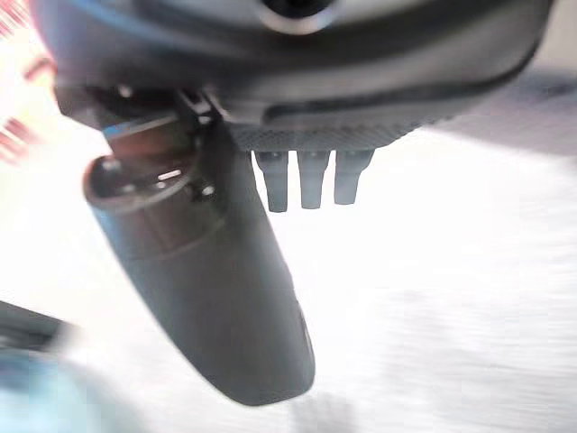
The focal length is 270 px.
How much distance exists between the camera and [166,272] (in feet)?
0.18

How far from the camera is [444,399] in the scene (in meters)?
0.35

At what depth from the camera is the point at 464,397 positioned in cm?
34.2

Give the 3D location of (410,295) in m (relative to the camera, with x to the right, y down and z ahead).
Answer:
(0.198, 0.113, 0.441)

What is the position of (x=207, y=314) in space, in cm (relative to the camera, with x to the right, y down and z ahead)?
(-1.8, 2.0, 6.1)

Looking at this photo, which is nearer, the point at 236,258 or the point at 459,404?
the point at 236,258

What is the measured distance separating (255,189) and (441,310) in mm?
435

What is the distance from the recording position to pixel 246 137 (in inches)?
2.65

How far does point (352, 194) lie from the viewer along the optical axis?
127mm

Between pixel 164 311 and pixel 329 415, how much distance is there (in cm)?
45.4

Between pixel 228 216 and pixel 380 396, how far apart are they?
440 millimetres

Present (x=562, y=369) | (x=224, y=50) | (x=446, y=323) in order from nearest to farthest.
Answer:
(x=224, y=50) < (x=562, y=369) < (x=446, y=323)

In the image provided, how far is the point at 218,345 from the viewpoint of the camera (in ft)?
0.22

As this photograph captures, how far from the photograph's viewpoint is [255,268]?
0.06 m

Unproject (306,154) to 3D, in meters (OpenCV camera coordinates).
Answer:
(0.007, -0.025, 0.097)

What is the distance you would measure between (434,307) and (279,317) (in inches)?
16.58

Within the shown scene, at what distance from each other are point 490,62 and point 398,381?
1.448 ft

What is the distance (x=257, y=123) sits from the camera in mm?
61

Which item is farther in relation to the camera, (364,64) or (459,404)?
(459,404)

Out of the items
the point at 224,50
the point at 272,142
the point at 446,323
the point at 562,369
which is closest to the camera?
the point at 224,50

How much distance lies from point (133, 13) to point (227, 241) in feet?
0.13

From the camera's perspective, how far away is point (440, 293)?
1.374ft
